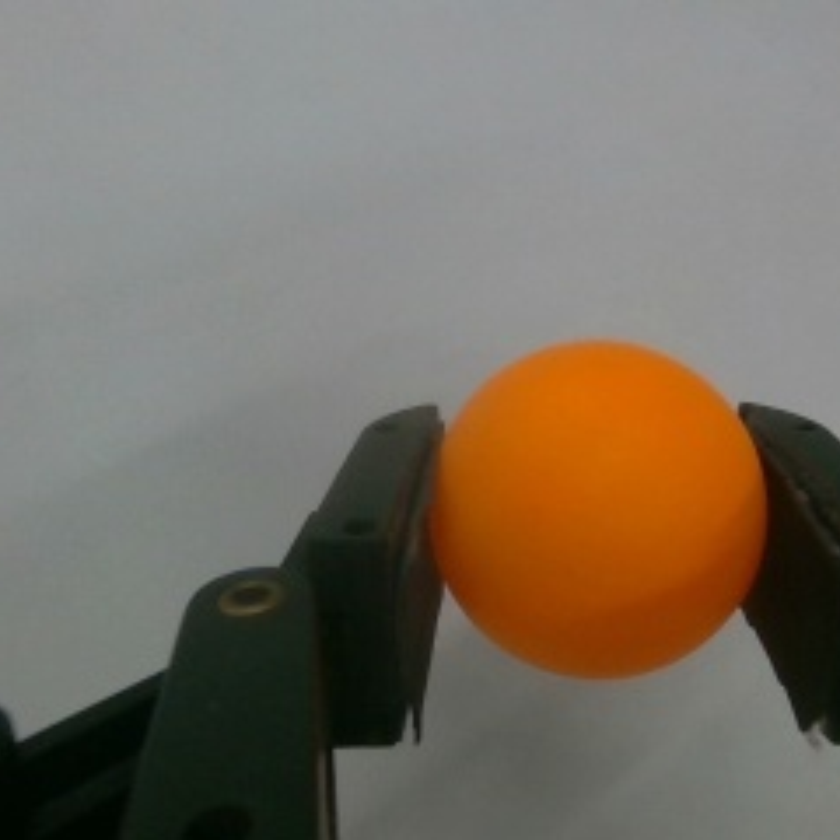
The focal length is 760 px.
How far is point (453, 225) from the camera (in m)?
0.198
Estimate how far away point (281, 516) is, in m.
0.153
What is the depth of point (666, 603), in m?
0.070
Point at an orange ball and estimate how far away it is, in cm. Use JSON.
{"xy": [600, 498], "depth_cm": 6.8}
